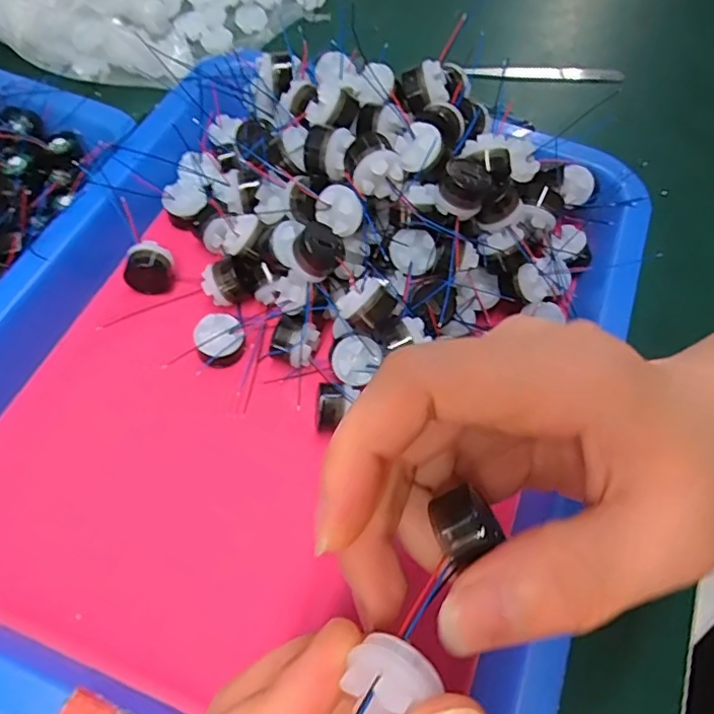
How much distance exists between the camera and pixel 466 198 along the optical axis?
24.4cm

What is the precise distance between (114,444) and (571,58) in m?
0.384

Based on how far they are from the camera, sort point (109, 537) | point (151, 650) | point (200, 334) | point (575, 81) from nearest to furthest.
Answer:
1. point (151, 650)
2. point (109, 537)
3. point (200, 334)
4. point (575, 81)

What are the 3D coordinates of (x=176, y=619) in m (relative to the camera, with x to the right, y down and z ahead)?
(-0.067, 0.097, 0.217)

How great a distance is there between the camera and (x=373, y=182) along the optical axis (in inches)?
9.41

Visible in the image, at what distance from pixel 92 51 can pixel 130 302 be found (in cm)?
19.8

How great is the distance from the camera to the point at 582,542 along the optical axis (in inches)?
4.67

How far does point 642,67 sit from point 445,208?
0.253 m

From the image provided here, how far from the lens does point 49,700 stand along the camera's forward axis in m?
0.181

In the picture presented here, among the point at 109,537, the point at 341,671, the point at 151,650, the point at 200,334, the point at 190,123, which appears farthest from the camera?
the point at 190,123

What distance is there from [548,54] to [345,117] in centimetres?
23.4

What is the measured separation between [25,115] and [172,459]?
0.679 feet

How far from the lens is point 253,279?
0.913 ft

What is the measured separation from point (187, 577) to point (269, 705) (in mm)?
124

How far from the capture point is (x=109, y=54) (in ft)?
1.217

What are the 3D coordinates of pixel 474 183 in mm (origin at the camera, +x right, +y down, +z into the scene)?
(48, -72, 242)

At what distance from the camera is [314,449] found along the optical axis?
25.2 cm

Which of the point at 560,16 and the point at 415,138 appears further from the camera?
the point at 560,16

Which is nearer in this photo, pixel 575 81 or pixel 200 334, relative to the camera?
pixel 200 334

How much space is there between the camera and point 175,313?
0.282 meters

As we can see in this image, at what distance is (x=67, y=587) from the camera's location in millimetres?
219

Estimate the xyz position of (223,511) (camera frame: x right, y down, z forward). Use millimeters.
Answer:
(-55, 64, 243)

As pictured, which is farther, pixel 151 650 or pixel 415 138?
pixel 415 138
